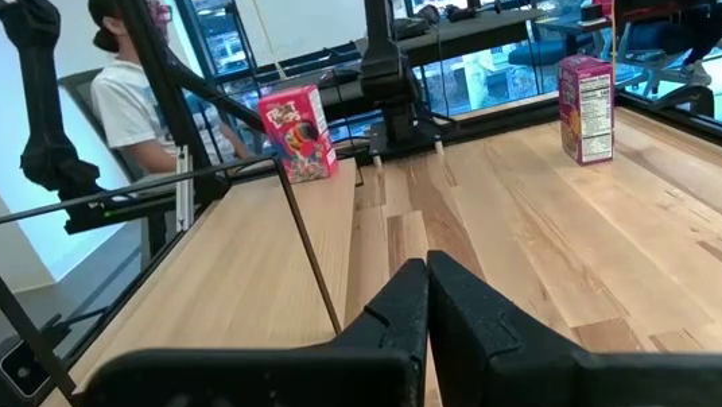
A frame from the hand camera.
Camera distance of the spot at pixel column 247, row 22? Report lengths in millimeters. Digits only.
3246

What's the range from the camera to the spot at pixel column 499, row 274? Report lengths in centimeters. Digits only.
39.4

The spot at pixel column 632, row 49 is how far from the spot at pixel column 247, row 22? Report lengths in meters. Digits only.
2.649

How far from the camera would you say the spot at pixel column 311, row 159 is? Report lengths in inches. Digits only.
23.7

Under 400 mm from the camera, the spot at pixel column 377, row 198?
Nope

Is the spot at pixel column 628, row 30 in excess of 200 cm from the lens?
Yep

